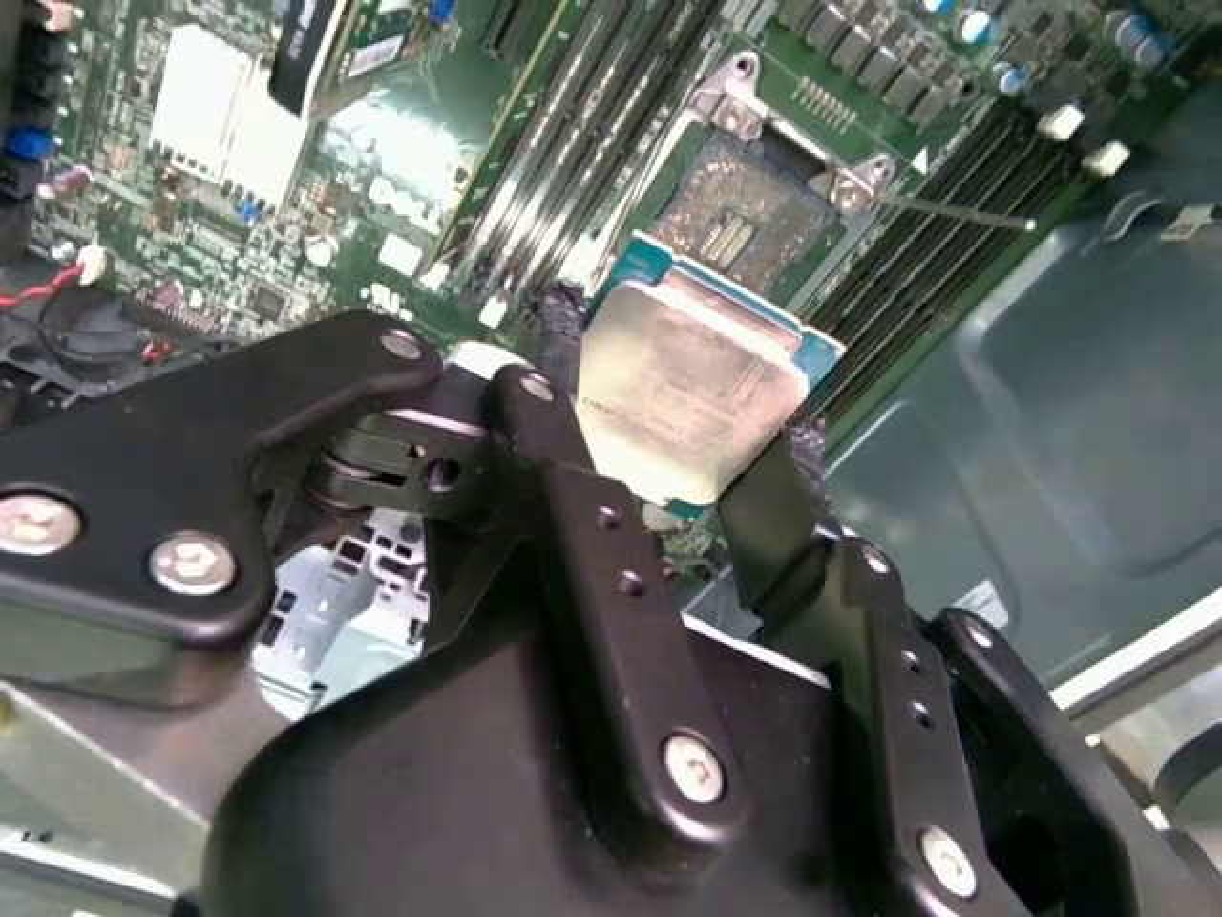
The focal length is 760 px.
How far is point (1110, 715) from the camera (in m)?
0.171
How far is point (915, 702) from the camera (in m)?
0.086
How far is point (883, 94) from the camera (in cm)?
23.1
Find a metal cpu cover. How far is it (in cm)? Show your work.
Pixel: (690, 383)
Endpoints: (585, 338), (767, 442)
Size in pixels = √((767 - 585)² + (442 - 338)²) = 210 px
True size ≈ 4.1 cm
Distance = focal length · true size / size in pixels = 760 · 4.1 / 210 = 14.8 cm
